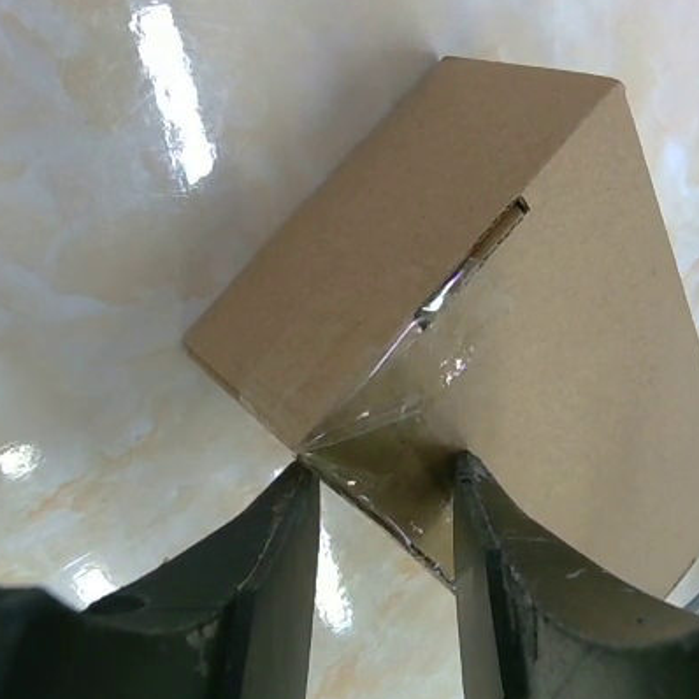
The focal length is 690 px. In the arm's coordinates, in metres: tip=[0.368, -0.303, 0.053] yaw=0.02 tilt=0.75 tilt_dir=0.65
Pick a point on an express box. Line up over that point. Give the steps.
Express box: pixel (508, 317)
Going straight down, the gripper lands at: (382, 473)
Gap right in the picture ~ 0.022 m
Gap up in the picture ~ 0.036 m
Picture right, in the arm's axes = (cos(yaw), sin(yaw)) = (cos(0.02), sin(0.02)) = (1.000, 0.020)
Picture up, in the arm's axes = (-sin(yaw), cos(yaw)) = (-0.020, 1.000)
Move = gap right * picture right + gap up * picture up = 0.022 * (1.000, 0.020) + 0.036 * (-0.020, 1.000) = (0.021, 0.036) m
New position = tip + move = (0.368, -0.303) + (0.021, 0.036) = (0.389, -0.267) m
Length of the move = sqrt(0.021**2 + 0.036**2) = 0.042 m
Already lined up (within 0.02 m)? 0.042 >= 0.02, so no
